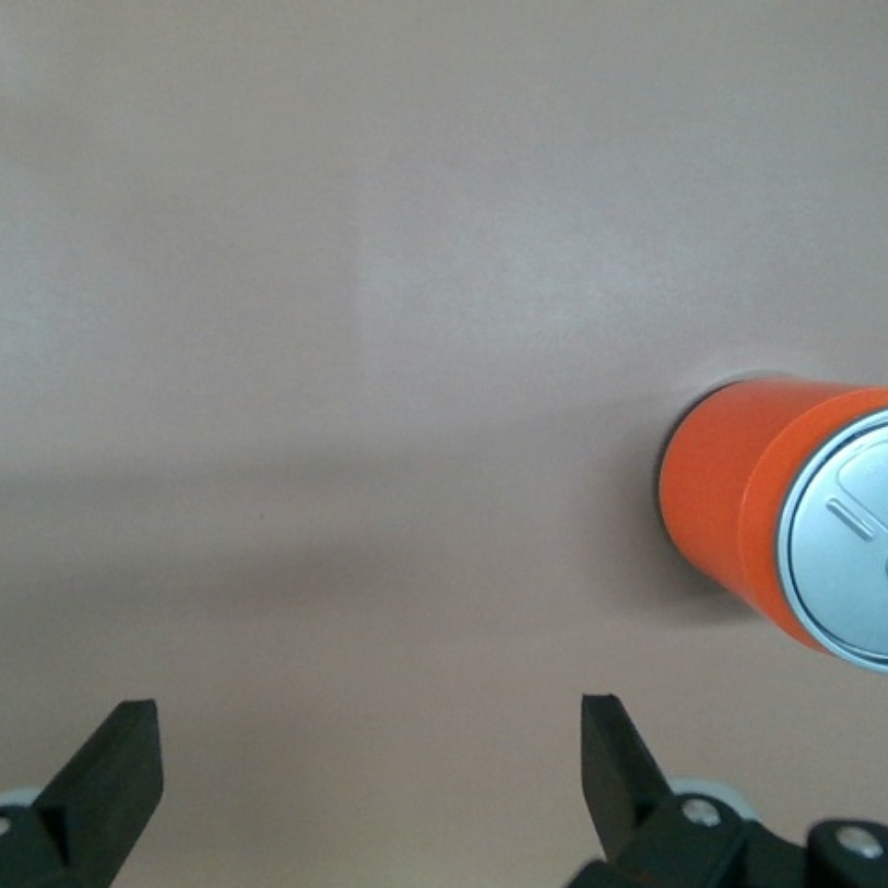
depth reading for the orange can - 421 mm
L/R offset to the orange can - right: 263 mm
